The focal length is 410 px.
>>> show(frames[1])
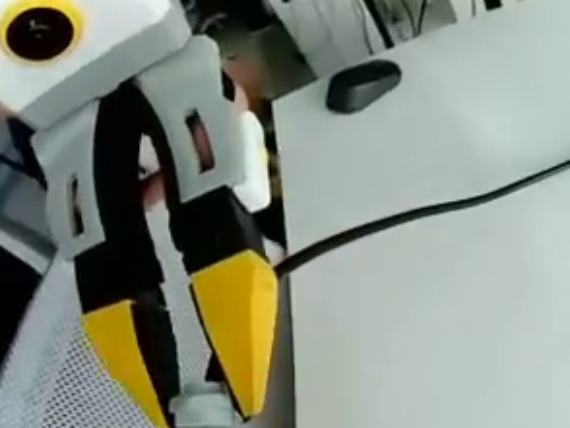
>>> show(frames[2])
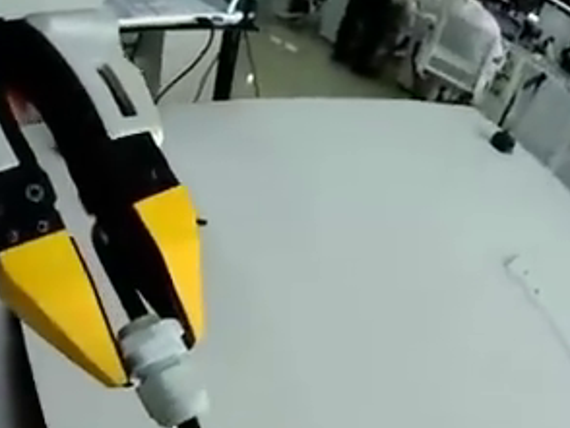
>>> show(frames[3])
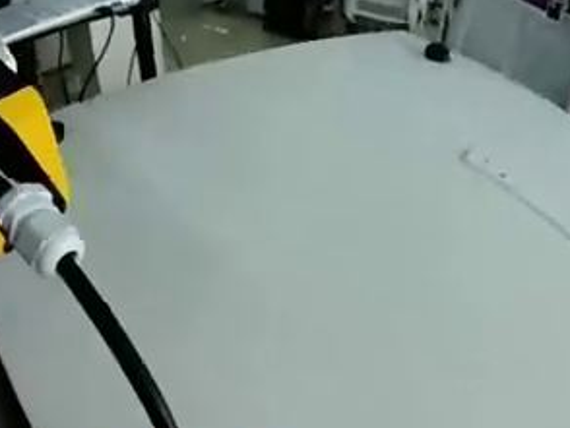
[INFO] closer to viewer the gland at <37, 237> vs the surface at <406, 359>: the gland at <37, 237>
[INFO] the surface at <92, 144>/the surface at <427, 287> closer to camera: the surface at <427, 287>
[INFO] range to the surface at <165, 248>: 34.6 centimeters
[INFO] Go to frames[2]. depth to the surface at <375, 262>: 44.8 centimeters
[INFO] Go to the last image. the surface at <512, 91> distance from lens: 86.7 centimeters
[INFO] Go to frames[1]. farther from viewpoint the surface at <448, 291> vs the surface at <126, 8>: the surface at <448, 291>
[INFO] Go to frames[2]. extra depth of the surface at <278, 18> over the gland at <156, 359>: 438.8 centimeters
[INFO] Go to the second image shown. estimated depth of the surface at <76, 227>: 36.4 centimeters
